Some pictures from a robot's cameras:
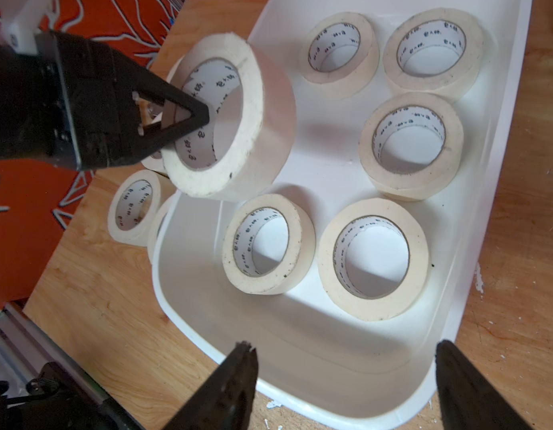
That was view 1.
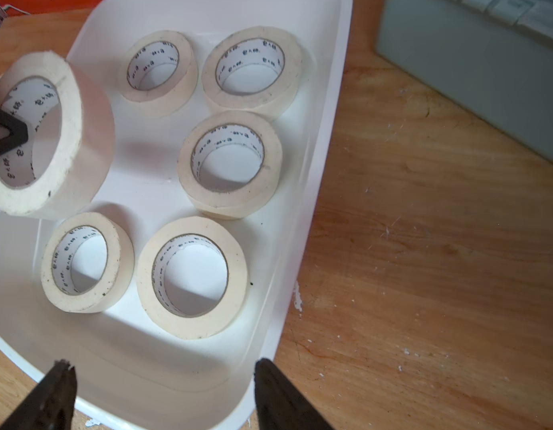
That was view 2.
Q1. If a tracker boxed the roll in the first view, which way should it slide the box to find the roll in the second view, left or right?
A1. left

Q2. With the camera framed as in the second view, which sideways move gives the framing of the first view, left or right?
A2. left

